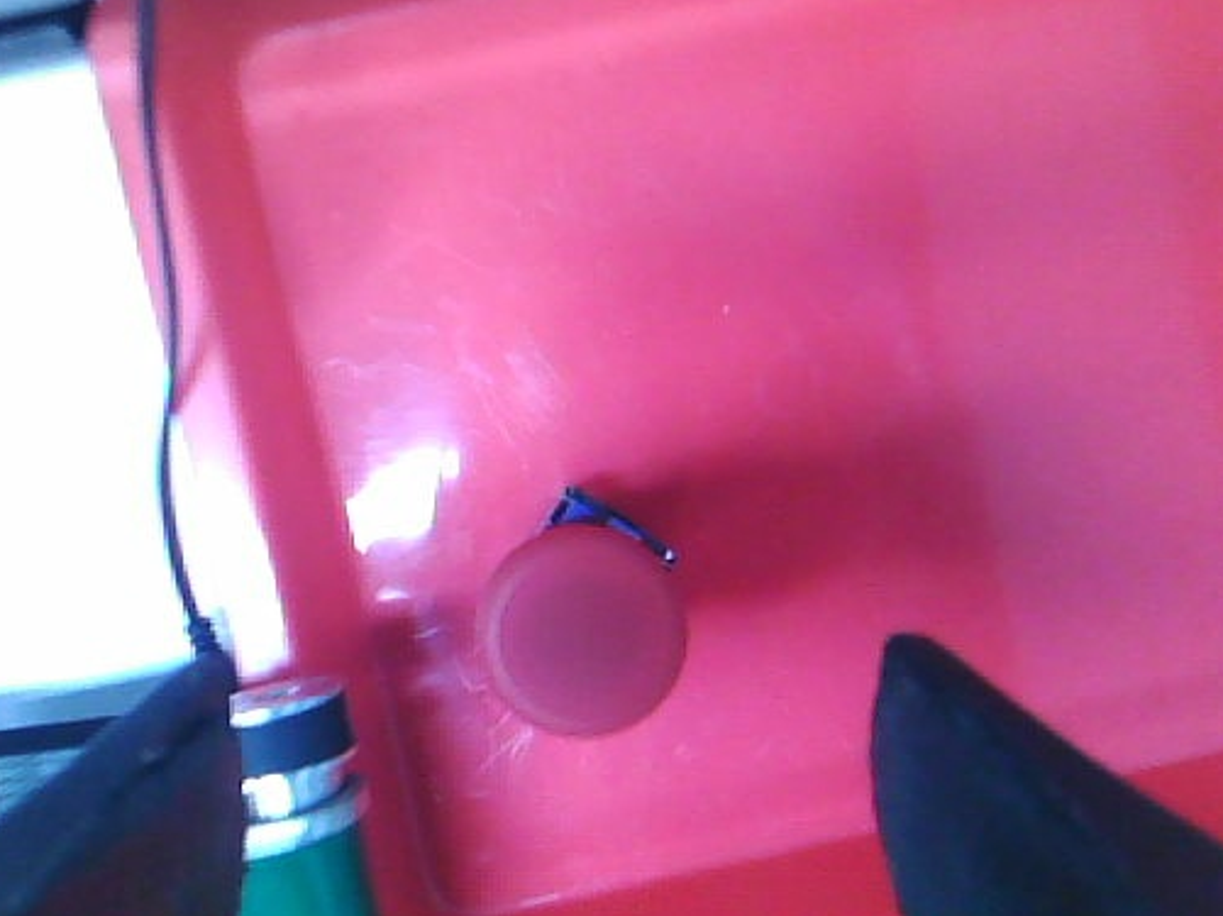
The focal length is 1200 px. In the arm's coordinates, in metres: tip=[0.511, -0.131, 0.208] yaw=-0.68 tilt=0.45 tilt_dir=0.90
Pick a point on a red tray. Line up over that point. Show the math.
Red tray: at (855, 216)
Spot straight below the gripper: (576, 644)
Offset right in the picture ~ 0.069 m
Offset up in the picture ~ 0.093 m
Picture right, in the arm's axes = (cos(yaw), sin(yaw)) = (cos(-0.68), sin(-0.68)) = (0.778, -0.629)
Picture up, in the arm's axes = (-sin(yaw), cos(yaw)) = (0.629, 0.778)
Move = offset right * picture right + offset up * picture up = 0.069 * (0.778, -0.629) + 0.093 * (0.629, 0.778) = (0.112, 0.029) m
New position = tip + move = (0.511, -0.131) + (0.112, 0.029) = (0.623, -0.102) m
Length of the move = sqrt(0.112**2 + 0.029**2) = 0.116 m
Lined up to begin with (within 0.02 m)? 0.116 >= 0.02, so no
